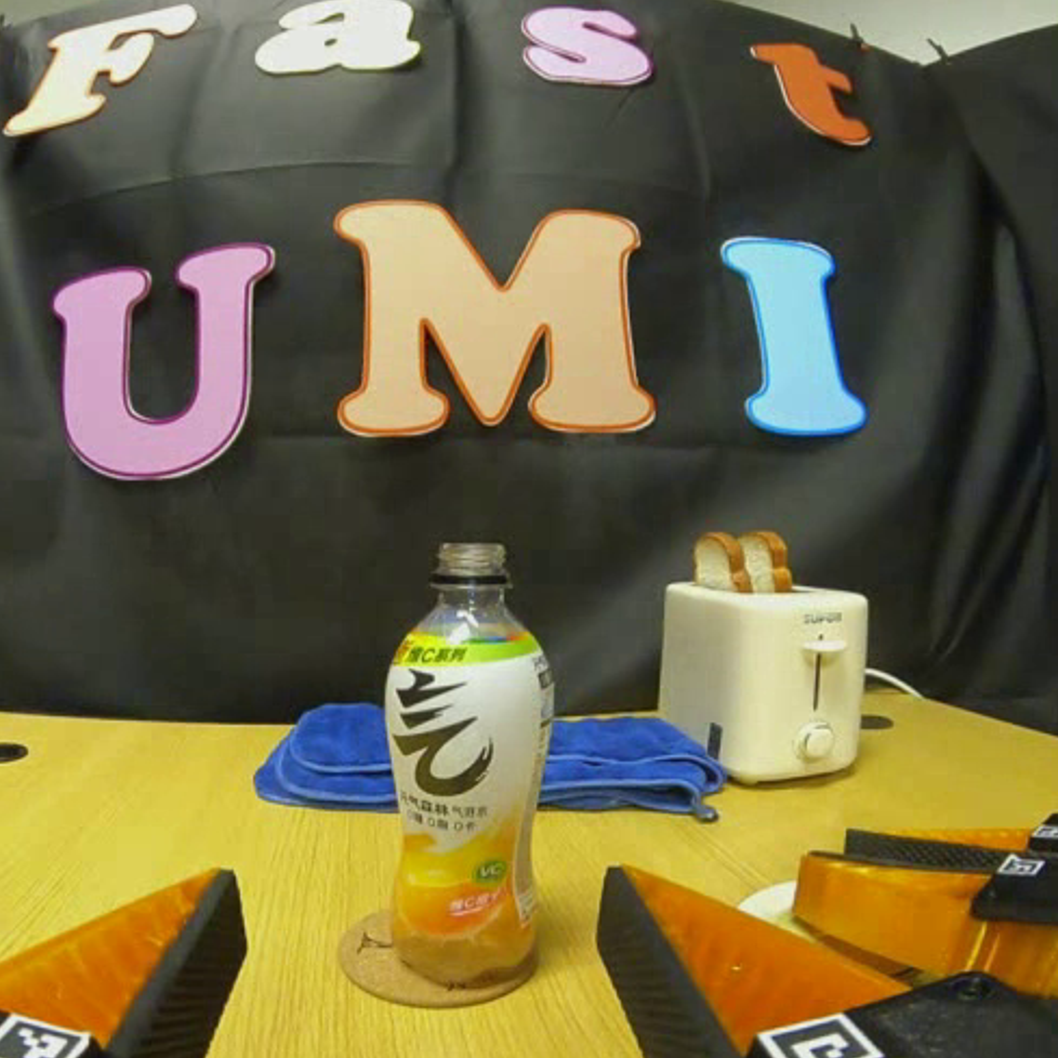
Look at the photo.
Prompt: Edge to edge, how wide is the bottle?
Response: 5.3 cm.

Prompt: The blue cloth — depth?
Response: 47.3 cm.

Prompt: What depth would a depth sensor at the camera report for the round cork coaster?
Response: 27.2 cm.

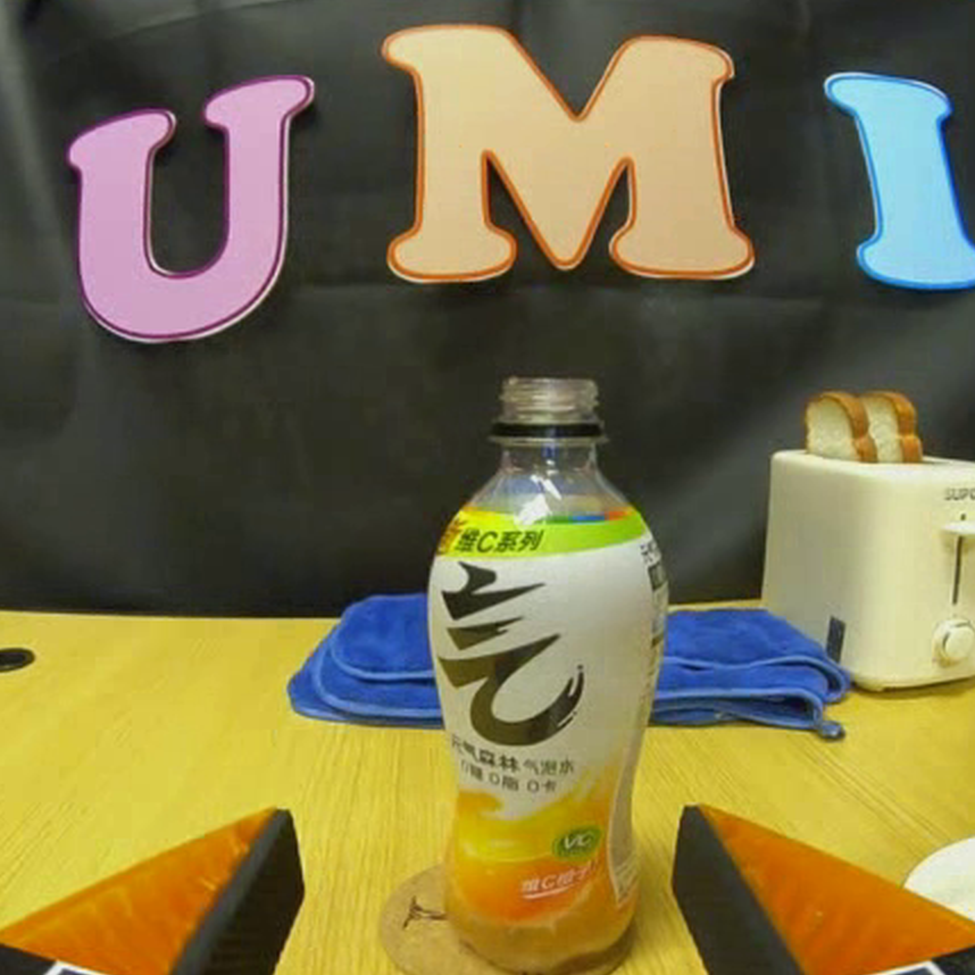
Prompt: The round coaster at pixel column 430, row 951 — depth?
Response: 20.3 cm.

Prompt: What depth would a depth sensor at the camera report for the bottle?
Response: 15.7 cm.

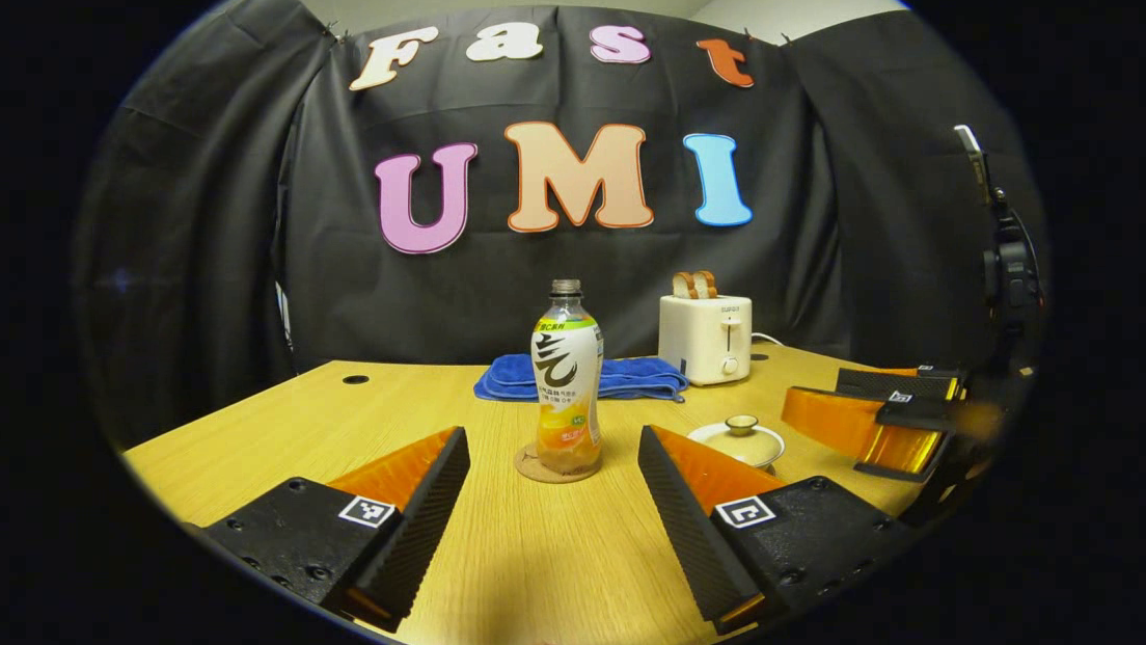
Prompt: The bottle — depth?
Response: 25.5 cm.

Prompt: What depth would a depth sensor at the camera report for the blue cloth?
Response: 51.0 cm.

